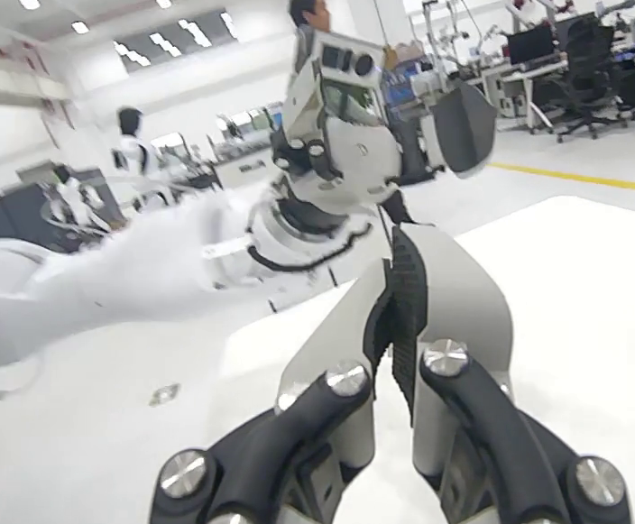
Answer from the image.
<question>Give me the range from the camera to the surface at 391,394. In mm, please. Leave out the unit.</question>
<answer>405</answer>
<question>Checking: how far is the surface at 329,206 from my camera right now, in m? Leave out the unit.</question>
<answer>0.314</answer>
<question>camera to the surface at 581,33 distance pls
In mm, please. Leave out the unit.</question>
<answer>3289</answer>
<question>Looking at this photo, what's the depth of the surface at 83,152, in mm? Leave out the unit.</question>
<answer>6136</answer>
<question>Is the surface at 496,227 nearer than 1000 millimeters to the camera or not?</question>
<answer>yes</answer>
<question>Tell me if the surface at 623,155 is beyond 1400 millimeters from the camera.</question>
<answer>yes</answer>
